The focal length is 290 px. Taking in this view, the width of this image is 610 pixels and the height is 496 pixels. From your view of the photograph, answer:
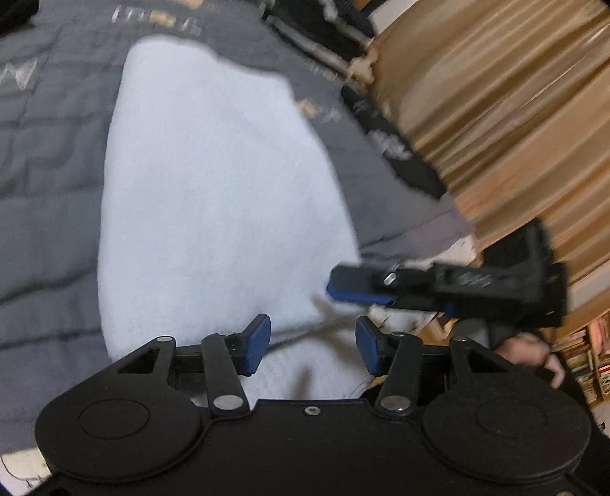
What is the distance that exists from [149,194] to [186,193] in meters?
0.022

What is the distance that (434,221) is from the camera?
0.611 metres

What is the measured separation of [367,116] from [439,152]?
3.037 ft

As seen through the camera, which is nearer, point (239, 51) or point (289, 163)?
point (289, 163)

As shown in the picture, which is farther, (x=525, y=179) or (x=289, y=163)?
(x=525, y=179)

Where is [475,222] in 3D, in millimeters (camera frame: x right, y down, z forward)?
(819, -148, 1275)

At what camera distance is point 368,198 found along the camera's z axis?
424 millimetres

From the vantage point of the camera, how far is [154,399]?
0.055 m

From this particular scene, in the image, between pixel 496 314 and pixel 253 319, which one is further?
pixel 496 314

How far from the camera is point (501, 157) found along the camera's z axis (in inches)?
44.22

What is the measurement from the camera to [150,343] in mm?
87

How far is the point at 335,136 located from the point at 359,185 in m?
0.117

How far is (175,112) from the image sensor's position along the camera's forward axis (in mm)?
167

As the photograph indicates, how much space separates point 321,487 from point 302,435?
0.015 metres

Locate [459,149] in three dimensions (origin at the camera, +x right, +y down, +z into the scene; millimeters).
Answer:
(743, -522, 1252)

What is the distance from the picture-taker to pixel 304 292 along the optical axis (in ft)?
0.626

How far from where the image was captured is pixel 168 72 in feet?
0.609
